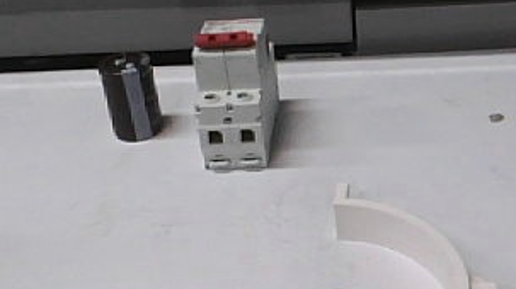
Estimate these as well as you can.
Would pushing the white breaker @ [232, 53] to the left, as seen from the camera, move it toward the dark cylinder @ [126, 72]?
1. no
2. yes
2.

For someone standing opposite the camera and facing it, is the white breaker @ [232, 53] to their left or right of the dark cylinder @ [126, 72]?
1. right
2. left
2.

